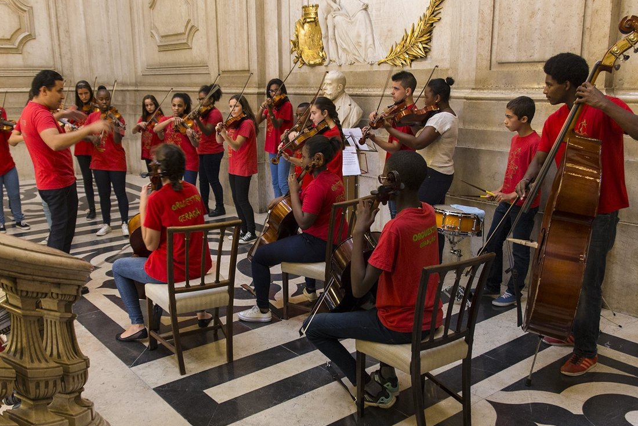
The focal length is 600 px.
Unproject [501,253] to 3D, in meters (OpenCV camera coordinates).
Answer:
(1.44, 0.32, 4.81)

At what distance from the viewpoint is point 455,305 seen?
448 cm

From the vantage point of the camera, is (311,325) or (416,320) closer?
(416,320)

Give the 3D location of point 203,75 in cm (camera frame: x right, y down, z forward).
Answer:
(-171, -203, 885)

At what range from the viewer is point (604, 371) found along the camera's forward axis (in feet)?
11.7

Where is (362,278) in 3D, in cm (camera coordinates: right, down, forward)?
(20, 30, 274)

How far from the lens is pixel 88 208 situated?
315 inches

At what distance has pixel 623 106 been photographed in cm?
336

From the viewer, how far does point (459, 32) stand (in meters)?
5.41

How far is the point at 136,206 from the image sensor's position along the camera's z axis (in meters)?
8.29

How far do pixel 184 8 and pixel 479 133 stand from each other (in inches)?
228

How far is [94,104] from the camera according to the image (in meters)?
7.16

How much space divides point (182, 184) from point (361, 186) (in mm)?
3246

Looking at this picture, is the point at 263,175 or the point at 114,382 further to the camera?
the point at 263,175

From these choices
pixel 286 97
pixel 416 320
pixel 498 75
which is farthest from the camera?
pixel 286 97

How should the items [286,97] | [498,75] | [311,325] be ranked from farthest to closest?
[286,97]
[498,75]
[311,325]

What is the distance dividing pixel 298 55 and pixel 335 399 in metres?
4.93

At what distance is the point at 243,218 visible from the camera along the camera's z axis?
6599mm

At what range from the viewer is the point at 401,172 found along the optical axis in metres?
2.71

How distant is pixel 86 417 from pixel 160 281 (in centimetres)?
159

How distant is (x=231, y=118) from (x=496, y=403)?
4.47 m

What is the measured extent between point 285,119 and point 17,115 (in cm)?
657
